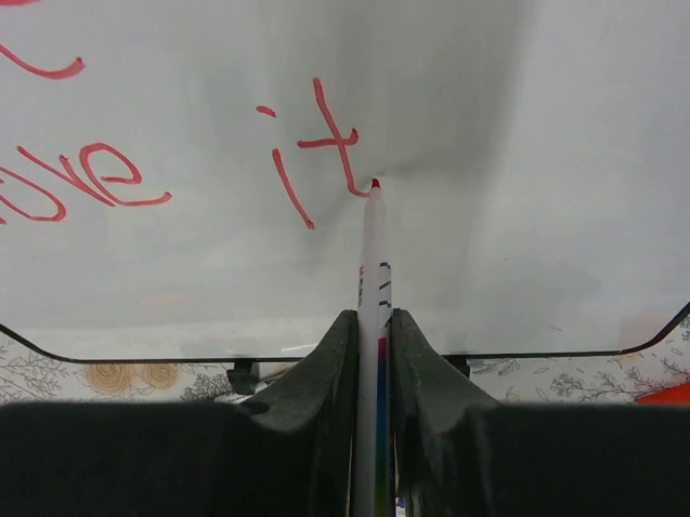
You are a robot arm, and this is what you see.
The distance from the camera to the spot at (x=246, y=35) is 0.14 m.
Weighing the spot at (x=375, y=62) against the spot at (x=23, y=323) for camera distance, the nearer is the spot at (x=375, y=62).
The range from the camera to the spot at (x=582, y=318) is 0.27 m.
From where the picture was taken, the spot at (x=391, y=342) is about 0.12 m away.
